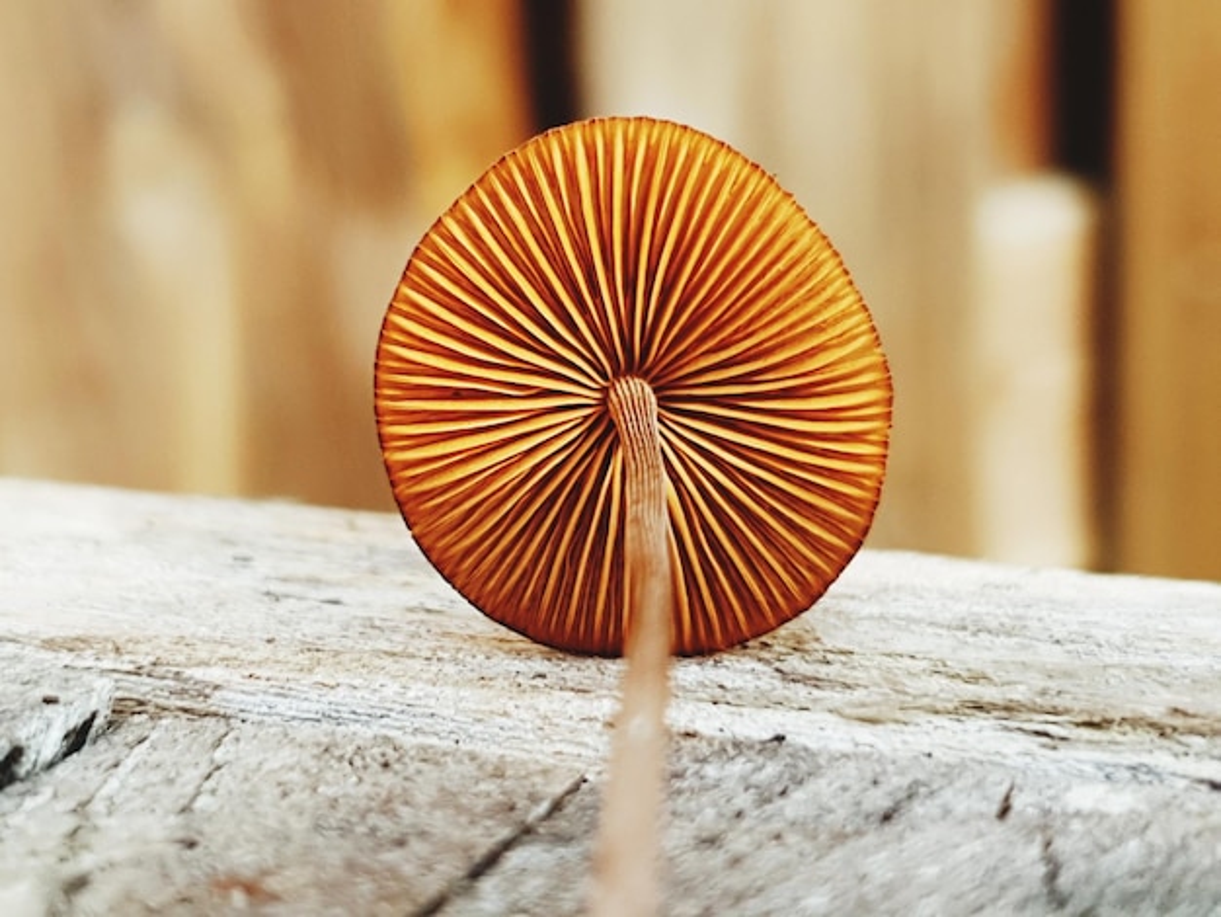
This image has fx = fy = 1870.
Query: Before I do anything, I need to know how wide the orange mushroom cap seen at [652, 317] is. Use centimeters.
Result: 3.1 cm
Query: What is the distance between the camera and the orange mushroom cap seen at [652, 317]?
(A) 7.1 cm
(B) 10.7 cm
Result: B
